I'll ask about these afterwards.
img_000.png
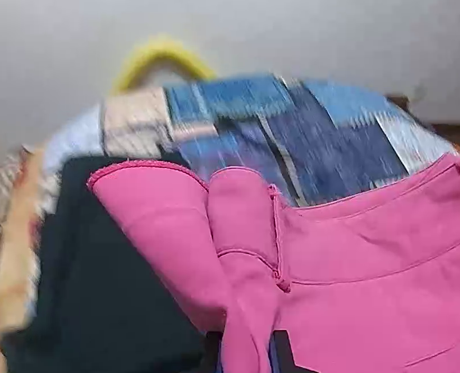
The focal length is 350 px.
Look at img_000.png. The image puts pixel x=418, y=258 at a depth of 17 centimetres.
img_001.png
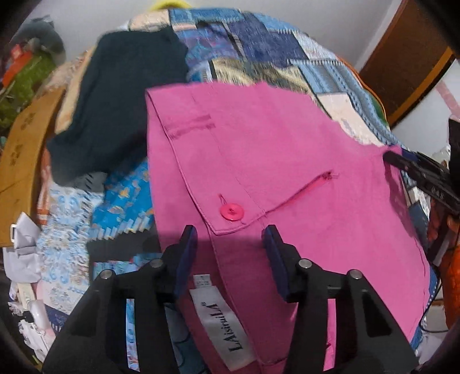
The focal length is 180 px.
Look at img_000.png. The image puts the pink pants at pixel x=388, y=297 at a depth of 15 centimetres.
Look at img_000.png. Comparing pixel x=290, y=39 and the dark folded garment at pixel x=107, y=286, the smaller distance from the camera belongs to the dark folded garment at pixel x=107, y=286.
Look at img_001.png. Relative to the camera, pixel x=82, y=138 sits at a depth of 18 centimetres.
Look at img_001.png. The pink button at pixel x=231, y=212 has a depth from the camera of 12 centimetres.
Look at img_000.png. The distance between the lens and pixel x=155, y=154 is 61 centimetres.
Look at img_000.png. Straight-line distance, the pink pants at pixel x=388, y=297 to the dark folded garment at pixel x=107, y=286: 27 centimetres.
